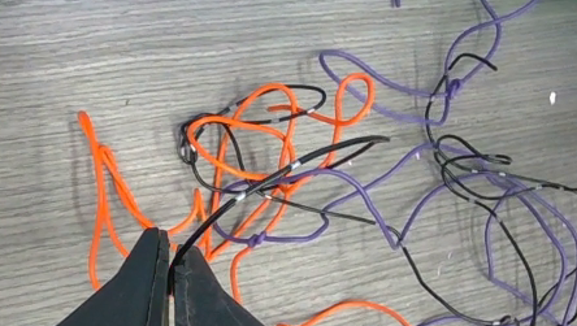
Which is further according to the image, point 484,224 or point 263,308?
point 484,224

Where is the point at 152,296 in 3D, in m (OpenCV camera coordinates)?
(-0.024, 0.024, 0.096)

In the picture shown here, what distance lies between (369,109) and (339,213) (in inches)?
1.81

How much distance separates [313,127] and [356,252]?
0.190 ft

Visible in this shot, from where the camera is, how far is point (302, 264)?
23.9cm

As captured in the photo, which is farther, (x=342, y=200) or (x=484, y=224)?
(x=484, y=224)

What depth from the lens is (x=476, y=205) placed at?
11.01 inches

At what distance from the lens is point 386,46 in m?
0.252

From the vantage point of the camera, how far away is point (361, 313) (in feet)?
0.834

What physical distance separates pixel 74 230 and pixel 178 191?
42 millimetres

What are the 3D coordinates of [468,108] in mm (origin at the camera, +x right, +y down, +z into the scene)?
(79, -24, 274)

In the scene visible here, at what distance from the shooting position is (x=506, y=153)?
0.285 metres

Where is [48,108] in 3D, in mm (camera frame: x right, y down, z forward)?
(-85, -20, 189)

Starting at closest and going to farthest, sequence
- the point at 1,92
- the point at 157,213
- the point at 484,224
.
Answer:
the point at 1,92 < the point at 157,213 < the point at 484,224

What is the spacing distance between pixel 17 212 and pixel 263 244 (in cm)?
9.8

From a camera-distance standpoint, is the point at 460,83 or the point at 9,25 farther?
the point at 460,83

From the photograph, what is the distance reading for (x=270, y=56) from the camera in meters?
0.228

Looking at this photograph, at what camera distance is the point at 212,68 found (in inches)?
8.54

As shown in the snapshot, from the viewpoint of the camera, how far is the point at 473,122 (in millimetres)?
276

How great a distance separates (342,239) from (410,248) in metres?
0.035

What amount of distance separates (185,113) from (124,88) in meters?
0.025

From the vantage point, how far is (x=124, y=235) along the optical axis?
20.4 centimetres

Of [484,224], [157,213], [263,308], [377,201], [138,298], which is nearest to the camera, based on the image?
[138,298]
